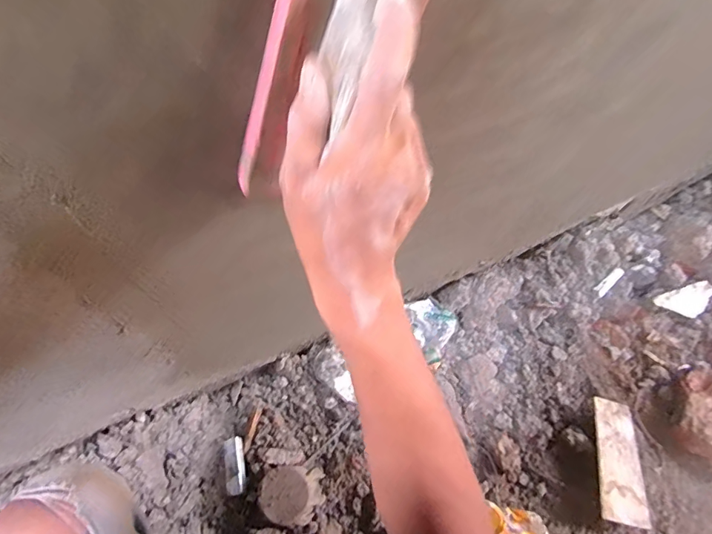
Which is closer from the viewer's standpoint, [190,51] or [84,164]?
[190,51]

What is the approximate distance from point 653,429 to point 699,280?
33.9 centimetres

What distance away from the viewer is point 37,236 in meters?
0.27

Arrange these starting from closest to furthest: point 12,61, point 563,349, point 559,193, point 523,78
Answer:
point 12,61
point 523,78
point 559,193
point 563,349

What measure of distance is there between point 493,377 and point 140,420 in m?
0.61

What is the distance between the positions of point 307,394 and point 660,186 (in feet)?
2.49

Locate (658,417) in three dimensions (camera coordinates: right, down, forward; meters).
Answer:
(0.516, 0.259, 0.808)

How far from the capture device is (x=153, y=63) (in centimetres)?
20.7

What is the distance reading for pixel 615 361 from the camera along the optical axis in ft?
2.78

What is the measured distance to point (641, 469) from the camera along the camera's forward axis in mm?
756

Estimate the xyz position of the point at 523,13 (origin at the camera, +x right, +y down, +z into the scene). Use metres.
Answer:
(0.112, -0.171, 0.308)

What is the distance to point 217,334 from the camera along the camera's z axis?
20.85 inches

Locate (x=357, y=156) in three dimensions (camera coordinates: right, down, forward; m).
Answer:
(0.000, -0.053, 0.212)

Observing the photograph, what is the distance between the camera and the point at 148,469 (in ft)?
2.25

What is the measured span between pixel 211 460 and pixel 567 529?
0.58 meters

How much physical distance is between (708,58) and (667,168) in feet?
1.06

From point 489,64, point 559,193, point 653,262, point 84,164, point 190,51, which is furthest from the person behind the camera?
point 653,262

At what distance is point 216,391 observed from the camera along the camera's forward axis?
2.572 ft

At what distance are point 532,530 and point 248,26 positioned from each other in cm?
75.2

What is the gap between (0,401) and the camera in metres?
0.43

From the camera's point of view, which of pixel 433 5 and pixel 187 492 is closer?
pixel 433 5

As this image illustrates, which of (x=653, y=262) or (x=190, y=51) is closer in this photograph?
(x=190, y=51)

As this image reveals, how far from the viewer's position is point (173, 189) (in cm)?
28.3
